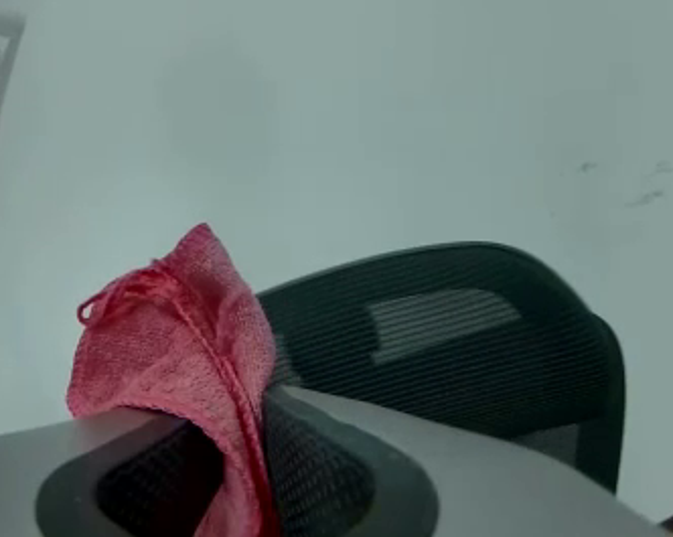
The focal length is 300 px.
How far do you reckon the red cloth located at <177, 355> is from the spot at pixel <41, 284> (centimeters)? around 94.4 cm
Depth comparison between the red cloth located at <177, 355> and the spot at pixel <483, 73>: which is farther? the spot at pixel <483, 73>
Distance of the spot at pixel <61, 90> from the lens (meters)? around 0.478 m
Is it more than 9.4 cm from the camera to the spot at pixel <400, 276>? yes
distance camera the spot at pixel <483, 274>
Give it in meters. around 0.205 m
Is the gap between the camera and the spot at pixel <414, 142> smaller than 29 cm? no
